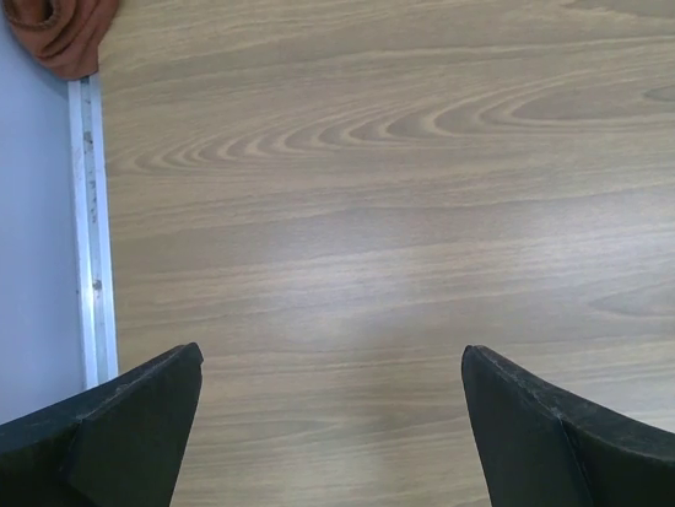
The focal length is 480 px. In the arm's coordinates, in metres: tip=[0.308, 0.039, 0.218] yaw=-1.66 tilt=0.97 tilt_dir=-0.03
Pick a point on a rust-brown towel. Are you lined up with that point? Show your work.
Rust-brown towel: pixel (60, 31)
Where the gripper would land if lowered vertically: (364, 346)
Gap right in the image: about -0.222 m
Gap up in the image: about 0.232 m
Image right, in the arm's axes = (cos(yaw), sin(yaw)) = (cos(-1.66), sin(-1.66)) = (-0.089, -0.996)
Image up, in the arm's axes = (-sin(yaw), cos(yaw)) = (0.996, -0.089)
Move = gap right * image right + gap up * image up = -0.222 * (-0.089, -0.996) + 0.232 * (0.996, -0.089) = (0.251, 0.200) m
New position = tip + move = (0.308, 0.039) + (0.251, 0.200) = (0.559, 0.239) m
Length of the move = sqrt(0.251^2 + 0.200^2) = 0.321 m
Lined up (within 0.02 m)? 0.321 >= 0.02, so no
